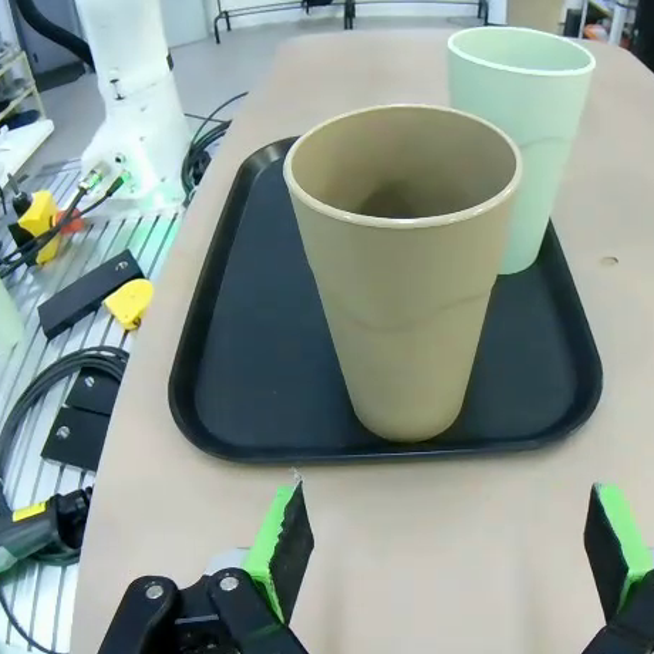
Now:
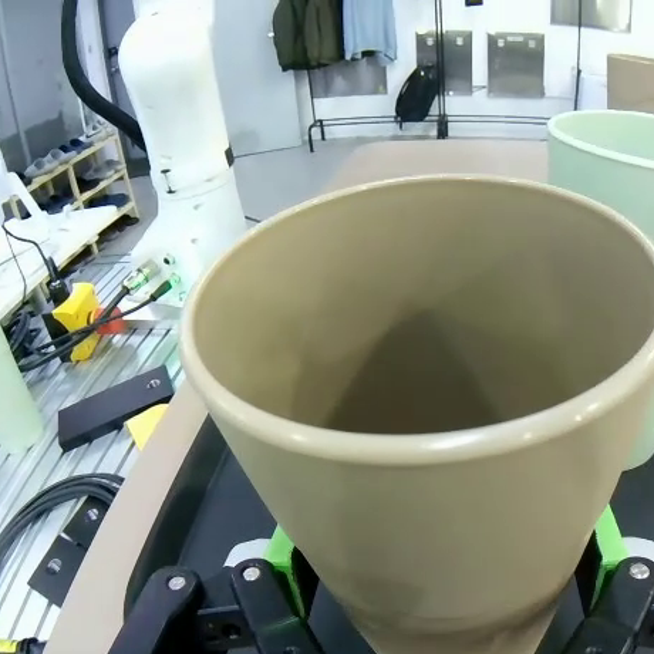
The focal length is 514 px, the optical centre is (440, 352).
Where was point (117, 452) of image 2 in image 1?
[99, 328]
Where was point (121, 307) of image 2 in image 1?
[80, 207]
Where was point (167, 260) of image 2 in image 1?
[118, 159]
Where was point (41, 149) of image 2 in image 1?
out of view
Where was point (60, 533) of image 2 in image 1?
[62, 405]
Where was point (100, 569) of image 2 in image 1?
[137, 387]
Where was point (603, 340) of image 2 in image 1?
[472, 162]
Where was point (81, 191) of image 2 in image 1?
out of view
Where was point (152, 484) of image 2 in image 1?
[167, 318]
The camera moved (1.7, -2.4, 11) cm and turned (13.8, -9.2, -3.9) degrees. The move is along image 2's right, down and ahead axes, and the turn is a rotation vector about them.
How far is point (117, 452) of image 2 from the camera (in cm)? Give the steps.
In image 1: (99, 328)
Lens distortion: too large to triangulate
Depth by eye ≈ 45.0 cm
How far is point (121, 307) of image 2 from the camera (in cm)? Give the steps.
In image 1: (80, 207)
Lens distortion: too large to triangulate
Depth by eye ≈ 57.3 cm
